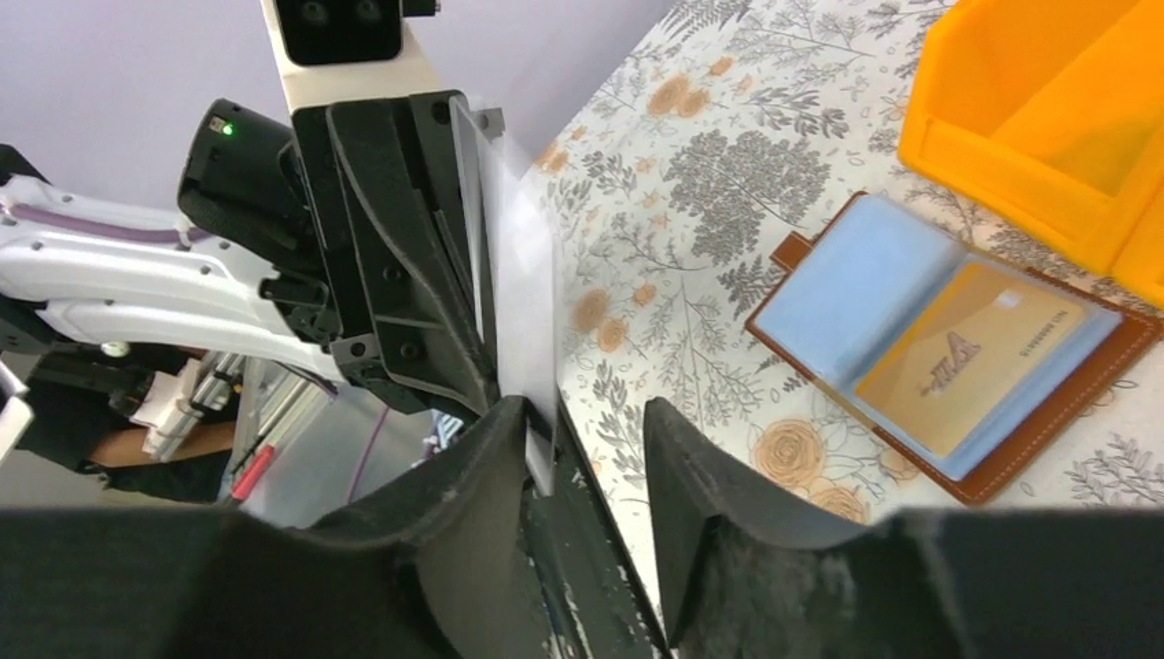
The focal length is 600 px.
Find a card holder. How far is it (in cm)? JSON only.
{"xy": [895, 261], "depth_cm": 30.4}
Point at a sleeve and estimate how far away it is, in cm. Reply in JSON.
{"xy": [74, 419], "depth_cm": 117.4}
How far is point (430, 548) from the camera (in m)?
0.06
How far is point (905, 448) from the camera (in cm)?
27.3
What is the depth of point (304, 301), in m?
0.33
